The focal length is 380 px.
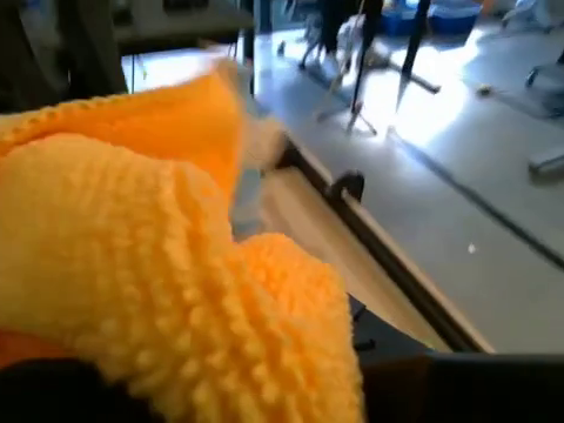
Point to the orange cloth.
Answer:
(141, 259)

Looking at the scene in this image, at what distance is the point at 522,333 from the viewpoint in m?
1.465

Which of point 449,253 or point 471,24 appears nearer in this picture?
point 449,253

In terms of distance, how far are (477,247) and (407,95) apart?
5.181 feet

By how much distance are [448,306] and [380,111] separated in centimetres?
251.3

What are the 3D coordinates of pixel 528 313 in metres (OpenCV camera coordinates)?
(0.945, 0.393, 1.531)

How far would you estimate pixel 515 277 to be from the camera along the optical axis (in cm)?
166.8

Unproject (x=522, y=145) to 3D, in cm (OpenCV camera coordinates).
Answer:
(149.1, -41.3, 247.9)

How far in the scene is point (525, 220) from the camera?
6.384ft

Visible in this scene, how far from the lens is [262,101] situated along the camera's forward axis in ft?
9.379

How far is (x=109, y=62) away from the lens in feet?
0.575

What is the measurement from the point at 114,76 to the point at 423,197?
204.4cm

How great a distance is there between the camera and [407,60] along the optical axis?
3.240m

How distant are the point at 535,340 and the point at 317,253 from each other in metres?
1.323

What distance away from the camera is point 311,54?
341.1 centimetres

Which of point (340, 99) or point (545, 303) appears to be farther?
point (340, 99)

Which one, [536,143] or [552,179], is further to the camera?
[536,143]

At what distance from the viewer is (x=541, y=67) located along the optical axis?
3.213 meters
